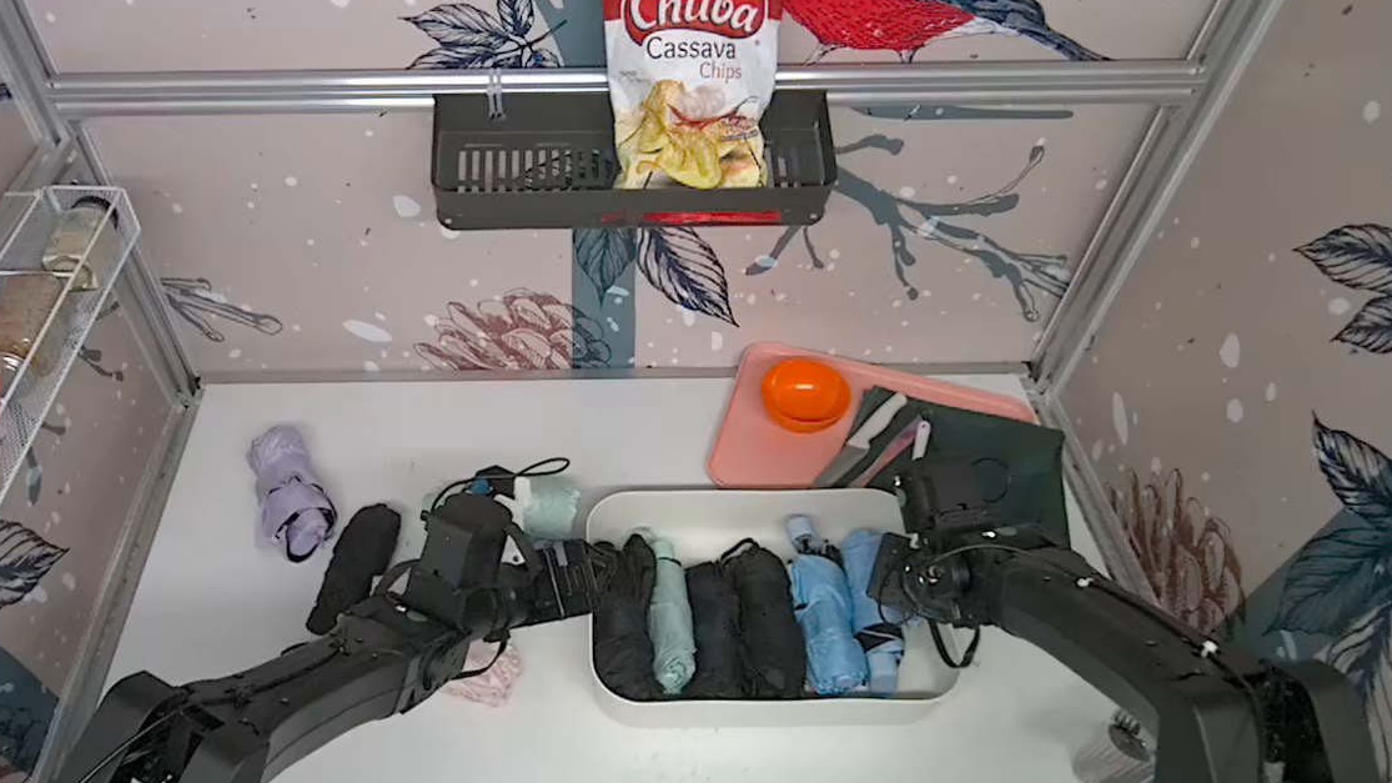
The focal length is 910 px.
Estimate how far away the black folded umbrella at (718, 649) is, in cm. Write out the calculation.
Edge pixels: (718, 602), (718, 696)
Real span: about 9.6 cm
Span in pixels = 696 - 602 = 94 px
Distance = focal length * real span / span in pixels = 910 * 9.6 / 94 = 92.9 cm
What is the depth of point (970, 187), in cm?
109.5
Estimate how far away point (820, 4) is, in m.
0.922
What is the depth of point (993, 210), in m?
1.116
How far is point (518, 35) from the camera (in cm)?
94.6
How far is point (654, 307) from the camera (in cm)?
121.1
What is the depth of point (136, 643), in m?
0.992
